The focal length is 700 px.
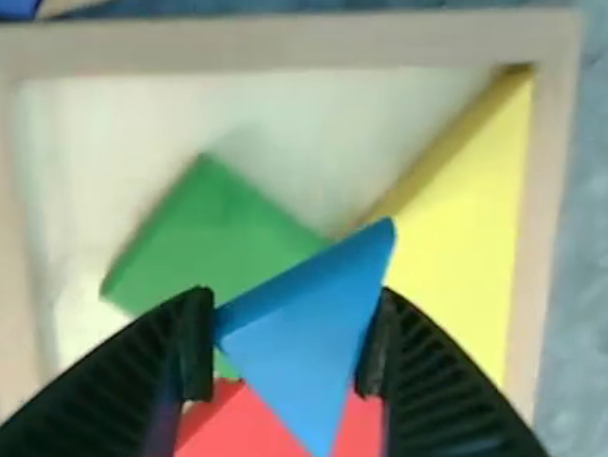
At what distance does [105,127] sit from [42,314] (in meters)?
0.04

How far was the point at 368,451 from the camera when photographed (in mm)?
167

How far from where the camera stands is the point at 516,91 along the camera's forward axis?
0.14 m

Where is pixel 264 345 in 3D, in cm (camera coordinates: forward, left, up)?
(11.2, 0.6, -1.8)

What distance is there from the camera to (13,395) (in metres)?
0.14

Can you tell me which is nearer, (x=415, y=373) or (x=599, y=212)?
(x=415, y=373)

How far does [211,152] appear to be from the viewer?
0.14m

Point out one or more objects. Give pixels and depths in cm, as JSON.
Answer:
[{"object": "light blue triangle", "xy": [303, 342], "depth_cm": 11.2}]

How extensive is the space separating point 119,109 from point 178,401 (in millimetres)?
58

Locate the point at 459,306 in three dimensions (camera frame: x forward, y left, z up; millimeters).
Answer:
(159, -34, -17)

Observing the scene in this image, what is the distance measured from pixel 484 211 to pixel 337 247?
0.173 feet

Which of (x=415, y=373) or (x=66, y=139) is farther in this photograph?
(x=66, y=139)

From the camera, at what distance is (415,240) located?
0.15 m

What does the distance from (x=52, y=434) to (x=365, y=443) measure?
9.3cm

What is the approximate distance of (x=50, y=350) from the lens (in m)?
0.15

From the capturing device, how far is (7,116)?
0.408 feet

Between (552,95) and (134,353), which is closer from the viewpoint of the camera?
(134,353)

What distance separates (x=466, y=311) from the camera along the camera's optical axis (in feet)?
0.53
